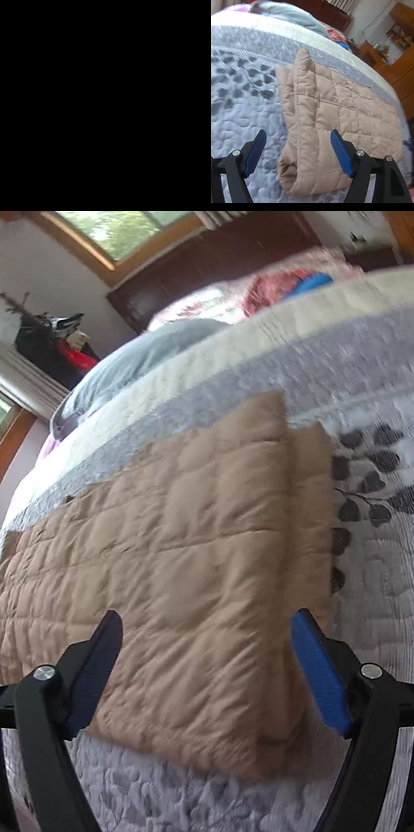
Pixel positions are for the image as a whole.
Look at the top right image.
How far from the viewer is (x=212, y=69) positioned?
0.166m

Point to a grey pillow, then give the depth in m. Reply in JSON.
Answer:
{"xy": [287, 16], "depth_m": 0.612}

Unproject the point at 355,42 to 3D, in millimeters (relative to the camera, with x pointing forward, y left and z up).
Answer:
(2742, -1326, 1739)

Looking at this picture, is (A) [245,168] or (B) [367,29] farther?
(B) [367,29]

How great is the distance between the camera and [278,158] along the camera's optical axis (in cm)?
16.9

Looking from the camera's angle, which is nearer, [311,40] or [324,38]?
[311,40]

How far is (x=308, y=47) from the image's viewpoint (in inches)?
15.91

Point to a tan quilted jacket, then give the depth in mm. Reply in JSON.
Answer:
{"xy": [342, 115], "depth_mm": 214}

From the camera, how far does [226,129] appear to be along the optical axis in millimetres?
141

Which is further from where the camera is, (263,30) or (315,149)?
(263,30)

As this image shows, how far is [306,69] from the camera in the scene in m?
0.213

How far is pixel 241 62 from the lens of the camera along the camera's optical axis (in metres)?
0.216

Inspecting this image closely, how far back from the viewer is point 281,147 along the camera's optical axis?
181mm

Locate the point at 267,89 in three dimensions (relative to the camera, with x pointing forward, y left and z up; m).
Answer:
(0.224, 0.097, 0.027)

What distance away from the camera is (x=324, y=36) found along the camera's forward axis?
30.57 inches

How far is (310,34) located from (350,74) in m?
0.285

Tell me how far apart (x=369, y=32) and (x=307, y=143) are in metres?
3.549

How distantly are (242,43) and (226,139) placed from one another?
0.910 feet

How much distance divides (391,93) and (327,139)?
92.6 centimetres
